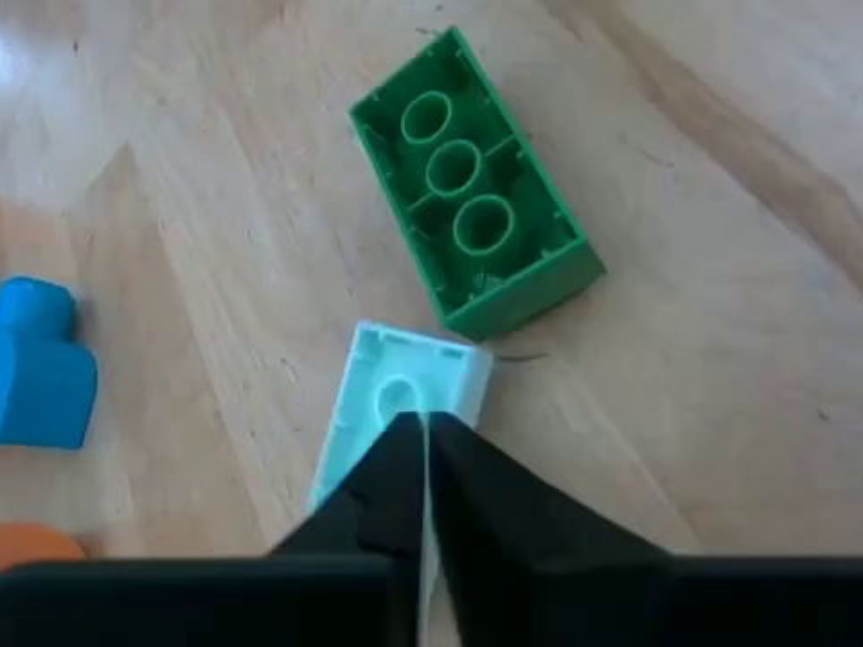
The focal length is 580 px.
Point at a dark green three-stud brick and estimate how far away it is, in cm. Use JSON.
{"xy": [475, 186], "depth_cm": 12.0}
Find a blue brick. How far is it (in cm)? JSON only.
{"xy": [11, 365], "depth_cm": 19.5}
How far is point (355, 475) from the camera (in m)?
0.079
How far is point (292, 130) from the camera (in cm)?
18.9
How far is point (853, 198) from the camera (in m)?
0.102
